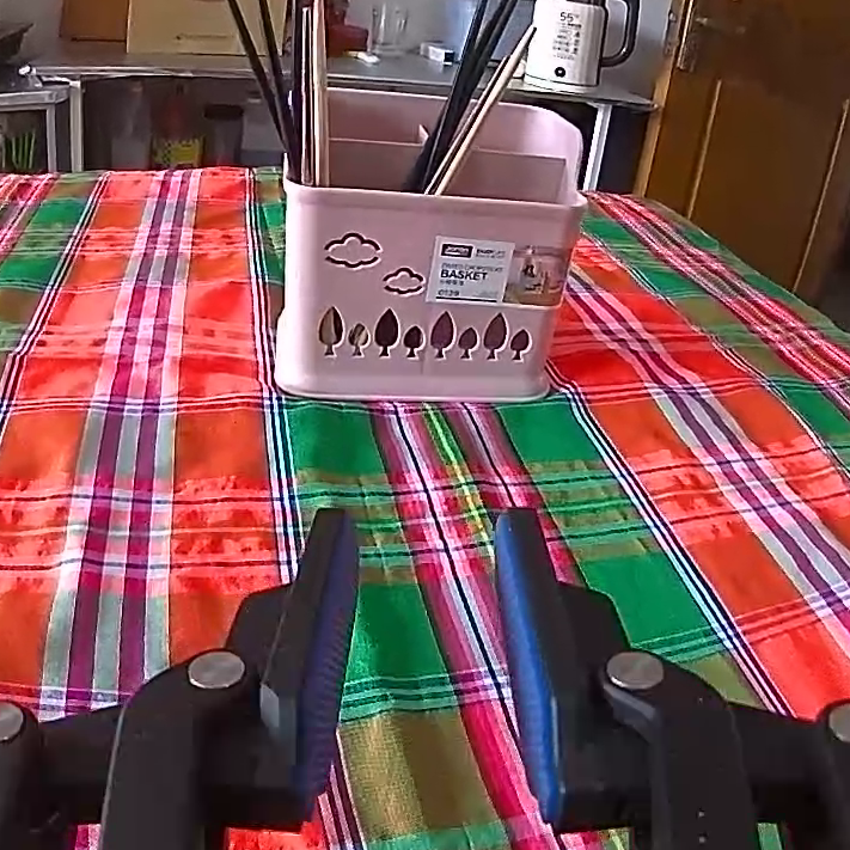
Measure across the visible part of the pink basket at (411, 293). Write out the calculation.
Physical size ~ 13.7 cm
Edges: (286, 242), (568, 257)
Size in the image = sqrt((568 - 286)**2 + (257 - 242)**2) = 282 px
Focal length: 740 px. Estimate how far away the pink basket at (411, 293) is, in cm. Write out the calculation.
Depth = focal length * physical size / size in the image = 740 * 13.7 / 282 = 36.0 cm
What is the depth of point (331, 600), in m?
0.097
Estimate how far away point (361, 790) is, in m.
0.188
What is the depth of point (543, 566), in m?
0.103
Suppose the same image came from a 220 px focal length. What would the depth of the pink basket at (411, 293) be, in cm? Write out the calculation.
Depth = focal length * physical size / size in the image = 220 * 13.7 / 282 = 10.7 cm
